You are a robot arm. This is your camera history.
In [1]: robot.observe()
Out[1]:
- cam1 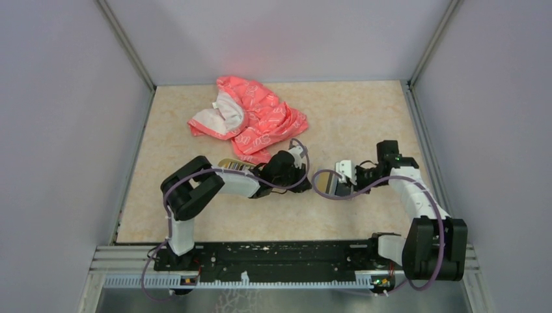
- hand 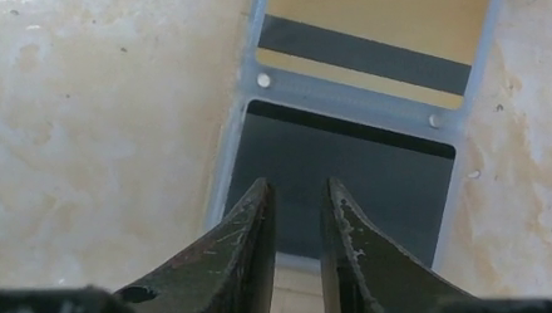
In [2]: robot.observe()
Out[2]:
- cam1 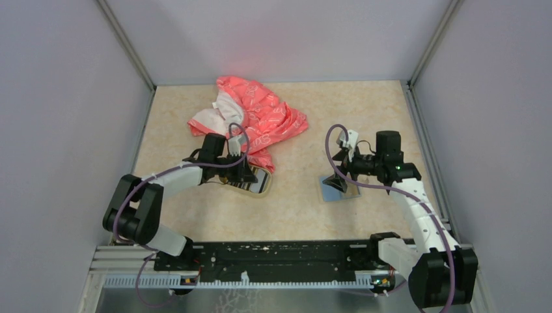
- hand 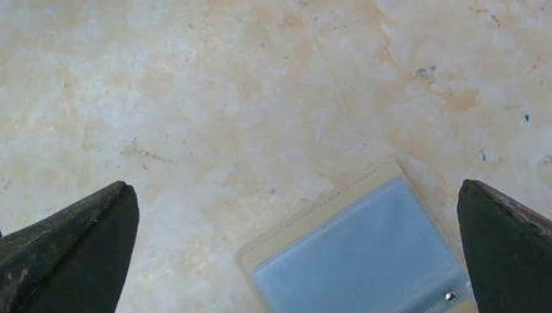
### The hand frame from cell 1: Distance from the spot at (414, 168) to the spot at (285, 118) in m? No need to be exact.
Just about 0.06 m.

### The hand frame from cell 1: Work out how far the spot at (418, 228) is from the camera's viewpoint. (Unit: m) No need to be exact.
About 0.22 m from the camera.

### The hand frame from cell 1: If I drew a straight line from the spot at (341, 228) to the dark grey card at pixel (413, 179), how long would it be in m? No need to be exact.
That's roughly 0.12 m.

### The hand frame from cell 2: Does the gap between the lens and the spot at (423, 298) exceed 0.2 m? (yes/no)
yes

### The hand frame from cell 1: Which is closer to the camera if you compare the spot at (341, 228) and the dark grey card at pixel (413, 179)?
I'd say the spot at (341, 228).

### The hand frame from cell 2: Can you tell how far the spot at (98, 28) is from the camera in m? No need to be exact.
Around 0.35 m.

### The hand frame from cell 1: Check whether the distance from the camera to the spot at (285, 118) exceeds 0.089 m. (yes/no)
yes

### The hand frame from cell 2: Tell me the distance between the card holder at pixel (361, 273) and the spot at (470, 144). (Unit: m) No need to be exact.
Best guess: 0.09 m.

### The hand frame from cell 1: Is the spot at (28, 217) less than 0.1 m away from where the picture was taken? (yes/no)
no

